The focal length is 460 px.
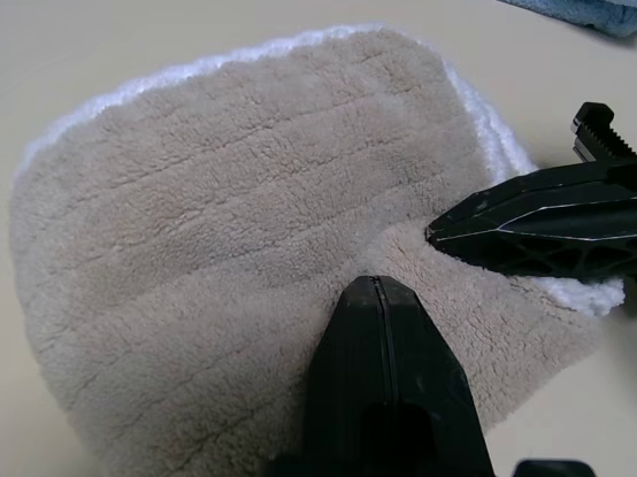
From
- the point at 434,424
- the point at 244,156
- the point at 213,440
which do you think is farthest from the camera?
the point at 244,156

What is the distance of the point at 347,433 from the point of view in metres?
0.100

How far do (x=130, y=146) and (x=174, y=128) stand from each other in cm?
1.9

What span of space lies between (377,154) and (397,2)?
189 millimetres

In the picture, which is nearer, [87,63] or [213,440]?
[213,440]

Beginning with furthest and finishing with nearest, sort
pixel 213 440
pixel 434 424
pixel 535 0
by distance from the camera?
pixel 535 0, pixel 213 440, pixel 434 424

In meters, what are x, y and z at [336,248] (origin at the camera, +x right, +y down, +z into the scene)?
(0.007, 0.004, 0.182)

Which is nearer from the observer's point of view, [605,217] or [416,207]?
[605,217]

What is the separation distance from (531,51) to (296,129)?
0.198m

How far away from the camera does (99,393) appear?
13.8 centimetres

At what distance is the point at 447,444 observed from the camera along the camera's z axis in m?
0.093

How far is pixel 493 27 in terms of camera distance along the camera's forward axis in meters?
0.319

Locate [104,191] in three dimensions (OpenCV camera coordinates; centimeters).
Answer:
(-8.0, -1.7, 17.1)

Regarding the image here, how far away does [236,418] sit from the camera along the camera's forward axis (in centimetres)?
13.9

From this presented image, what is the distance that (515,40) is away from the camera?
1.007 ft

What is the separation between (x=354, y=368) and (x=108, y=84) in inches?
7.81

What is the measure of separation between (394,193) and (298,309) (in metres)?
0.071

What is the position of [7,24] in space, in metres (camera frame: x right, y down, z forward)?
(-0.178, -0.123, 0.266)

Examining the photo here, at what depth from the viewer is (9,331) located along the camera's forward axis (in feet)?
0.465

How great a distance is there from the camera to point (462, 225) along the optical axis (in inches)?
7.23

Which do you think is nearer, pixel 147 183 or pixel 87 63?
pixel 147 183

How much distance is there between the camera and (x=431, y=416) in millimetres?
100
